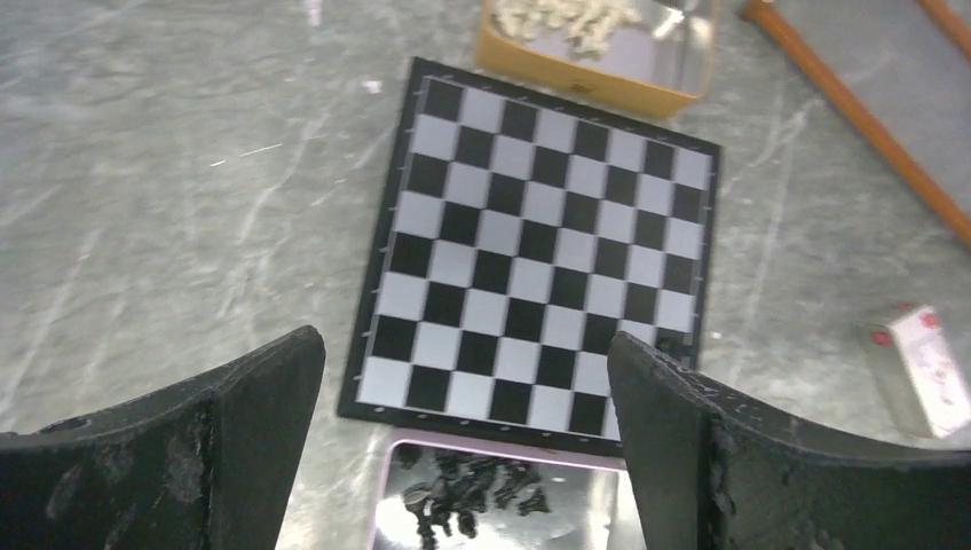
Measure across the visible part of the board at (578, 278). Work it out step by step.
Real span ≈ 27.7 cm
Edge pixels: (375, 236), (702, 305)
Apparent span = √((702 - 375)² + (305 - 236)²) = 334 px
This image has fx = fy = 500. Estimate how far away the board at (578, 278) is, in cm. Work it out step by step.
Depth = focal length · real span / apparent span = 500 · 27.7 / 334 = 41.5 cm
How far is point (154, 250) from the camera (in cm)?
35.0
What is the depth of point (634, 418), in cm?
12.3
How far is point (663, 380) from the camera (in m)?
0.103
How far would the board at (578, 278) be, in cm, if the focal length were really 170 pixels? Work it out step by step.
Depth = focal length · real span / apparent span = 170 · 27.7 / 334 = 14.1 cm
